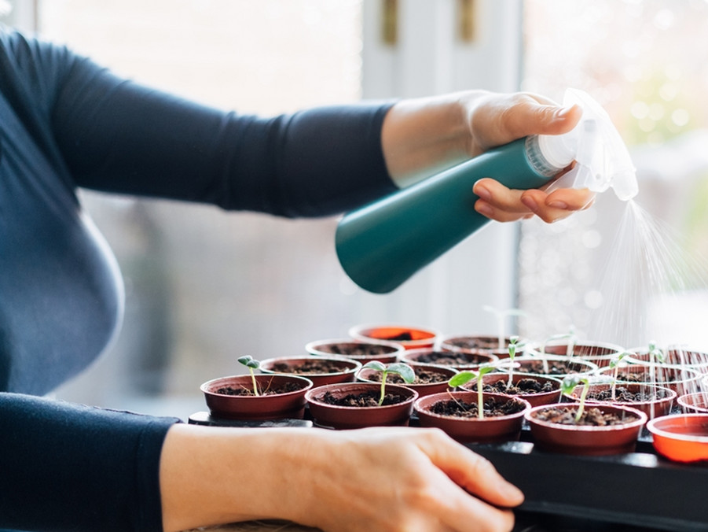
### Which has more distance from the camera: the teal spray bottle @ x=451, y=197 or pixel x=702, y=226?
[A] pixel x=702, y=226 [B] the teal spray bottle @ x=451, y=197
[A] pixel x=702, y=226

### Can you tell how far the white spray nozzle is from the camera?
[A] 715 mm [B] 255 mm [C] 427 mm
[A] 715 mm

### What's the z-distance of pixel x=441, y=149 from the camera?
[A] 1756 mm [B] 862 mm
[B] 862 mm

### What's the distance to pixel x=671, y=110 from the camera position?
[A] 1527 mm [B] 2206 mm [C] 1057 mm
[C] 1057 mm

